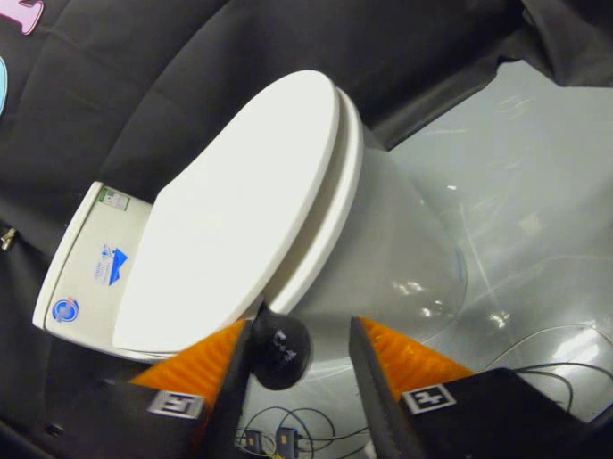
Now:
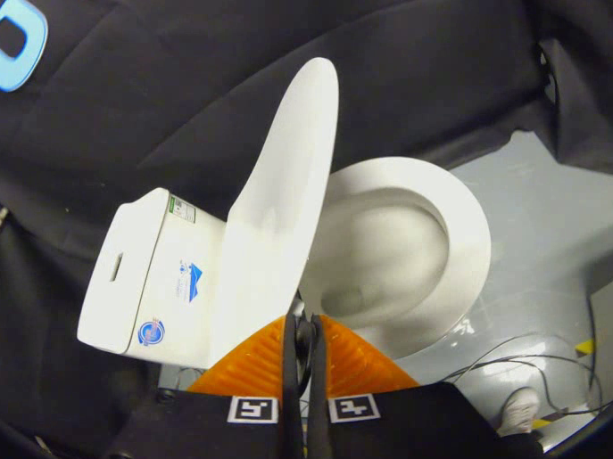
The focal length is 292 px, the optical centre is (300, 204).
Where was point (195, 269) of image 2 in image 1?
[120, 254]
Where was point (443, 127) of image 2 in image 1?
[404, 71]
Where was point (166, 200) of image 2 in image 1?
[97, 192]
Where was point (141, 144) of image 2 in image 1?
[100, 151]
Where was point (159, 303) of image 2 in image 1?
[76, 284]
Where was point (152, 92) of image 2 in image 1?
[93, 100]
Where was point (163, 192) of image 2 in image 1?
[97, 185]
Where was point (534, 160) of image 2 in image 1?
[528, 90]
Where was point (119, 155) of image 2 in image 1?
[85, 164]
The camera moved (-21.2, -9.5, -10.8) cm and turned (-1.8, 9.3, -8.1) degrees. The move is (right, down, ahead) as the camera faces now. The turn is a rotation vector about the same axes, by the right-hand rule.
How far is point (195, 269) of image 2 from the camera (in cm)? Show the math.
Same point in image 1: (120, 254)
Lens distortion: too large to triangulate
Depth by eye ≈ 48.5 cm
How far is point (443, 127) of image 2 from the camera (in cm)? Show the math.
Same point in image 1: (404, 71)
Lens distortion: too large to triangulate
Depth by eye ≈ 74.6 cm
